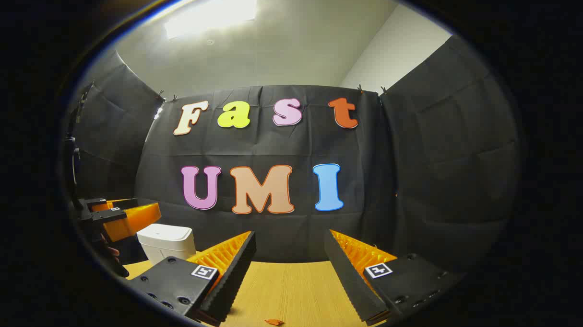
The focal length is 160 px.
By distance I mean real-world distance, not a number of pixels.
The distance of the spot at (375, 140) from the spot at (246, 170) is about 88.5 centimeters.
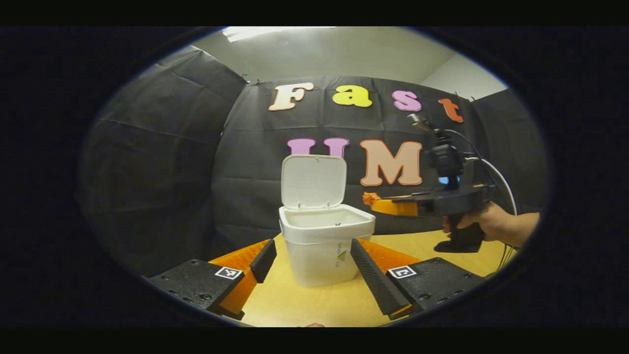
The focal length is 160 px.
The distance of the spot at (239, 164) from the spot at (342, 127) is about 61.4 centimeters.
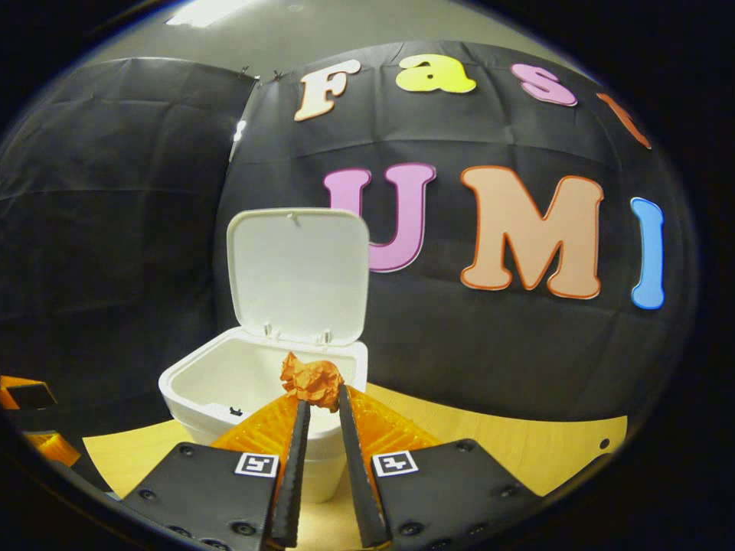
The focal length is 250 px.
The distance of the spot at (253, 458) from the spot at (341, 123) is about 86.0 centimeters.
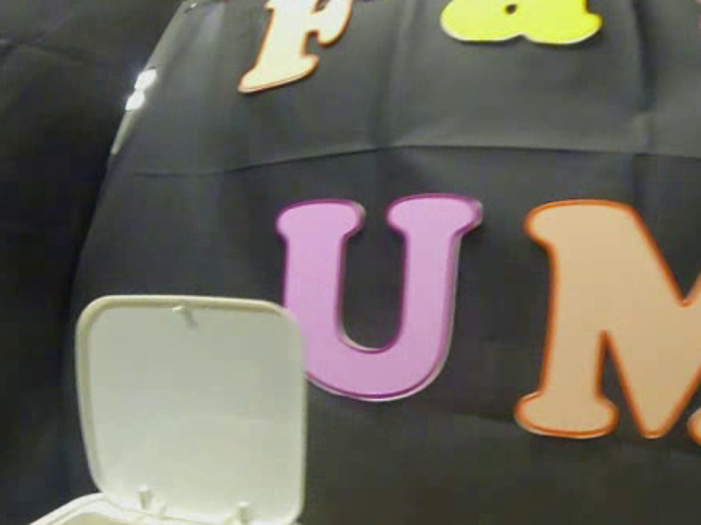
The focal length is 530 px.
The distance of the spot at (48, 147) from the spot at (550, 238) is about 98.8 centimeters.
